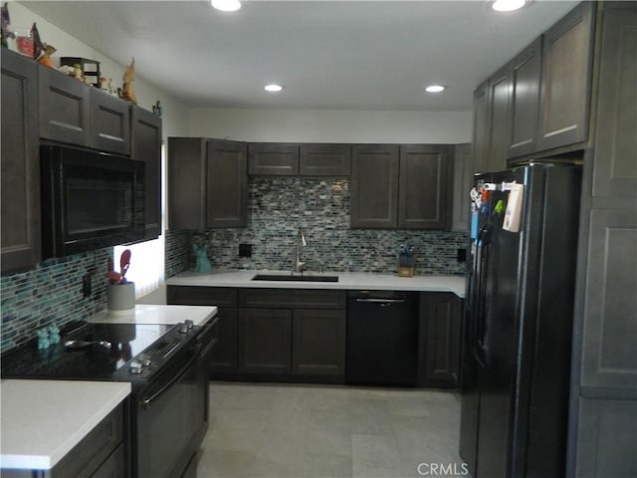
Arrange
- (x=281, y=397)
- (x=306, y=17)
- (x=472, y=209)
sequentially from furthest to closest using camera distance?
1. (x=281, y=397)
2. (x=472, y=209)
3. (x=306, y=17)

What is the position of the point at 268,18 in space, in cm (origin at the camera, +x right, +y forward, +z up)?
(-23, 202, 101)

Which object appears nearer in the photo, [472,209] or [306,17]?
[306,17]

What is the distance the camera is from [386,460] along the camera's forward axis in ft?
8.87

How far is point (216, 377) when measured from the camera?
3787 mm

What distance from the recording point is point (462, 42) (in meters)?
2.28

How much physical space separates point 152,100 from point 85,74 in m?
1.19

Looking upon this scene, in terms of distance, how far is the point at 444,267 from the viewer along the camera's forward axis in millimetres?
4180

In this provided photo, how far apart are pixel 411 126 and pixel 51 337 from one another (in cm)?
329

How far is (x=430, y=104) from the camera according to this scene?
3.80 meters

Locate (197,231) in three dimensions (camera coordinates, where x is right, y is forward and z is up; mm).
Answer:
(-1153, 4219, 71)

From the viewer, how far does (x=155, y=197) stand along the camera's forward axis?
2656 millimetres

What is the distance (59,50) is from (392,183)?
8.55ft

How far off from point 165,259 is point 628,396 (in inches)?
124

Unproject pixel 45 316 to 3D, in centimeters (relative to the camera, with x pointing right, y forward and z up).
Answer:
(-132, 214, -37)

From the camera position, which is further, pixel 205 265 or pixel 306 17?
pixel 205 265

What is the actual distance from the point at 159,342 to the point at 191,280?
158cm

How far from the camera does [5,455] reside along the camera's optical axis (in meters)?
1.22

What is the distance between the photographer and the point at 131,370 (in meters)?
1.77

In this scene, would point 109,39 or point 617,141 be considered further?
point 109,39

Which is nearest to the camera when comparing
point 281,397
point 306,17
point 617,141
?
point 617,141

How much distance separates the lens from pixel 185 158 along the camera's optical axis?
3691 millimetres

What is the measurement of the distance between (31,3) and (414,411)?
3.35 meters
